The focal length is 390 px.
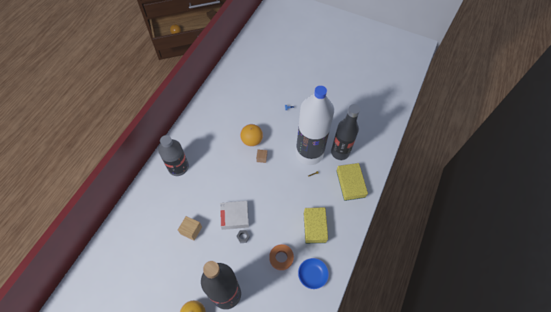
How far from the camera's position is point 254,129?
3.839ft

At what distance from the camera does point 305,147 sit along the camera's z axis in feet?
3.625

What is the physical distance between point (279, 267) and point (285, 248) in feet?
0.174

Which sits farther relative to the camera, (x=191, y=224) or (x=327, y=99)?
(x=191, y=224)

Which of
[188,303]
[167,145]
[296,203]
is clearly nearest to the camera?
[188,303]

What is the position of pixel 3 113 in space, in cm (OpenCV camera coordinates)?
(-155.9, -24.4, 222.0)

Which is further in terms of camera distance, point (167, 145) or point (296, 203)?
point (296, 203)

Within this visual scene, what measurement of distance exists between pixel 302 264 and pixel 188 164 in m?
0.455

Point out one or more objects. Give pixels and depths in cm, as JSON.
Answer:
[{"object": "bowl", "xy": [312, 273], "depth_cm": 102.7}, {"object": "block", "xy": [190, 228], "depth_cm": 104.2}]

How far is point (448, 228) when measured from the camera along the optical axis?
1.552 m

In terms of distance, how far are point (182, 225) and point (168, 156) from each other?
0.190 meters

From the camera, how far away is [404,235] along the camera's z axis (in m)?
1.901

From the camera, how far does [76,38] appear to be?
8.209ft

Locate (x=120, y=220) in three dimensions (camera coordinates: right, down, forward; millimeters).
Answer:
(-439, 181, 1097)

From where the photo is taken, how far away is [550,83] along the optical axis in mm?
1156

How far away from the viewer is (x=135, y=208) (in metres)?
1.114

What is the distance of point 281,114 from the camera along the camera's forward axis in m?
1.276

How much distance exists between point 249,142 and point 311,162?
19.6cm
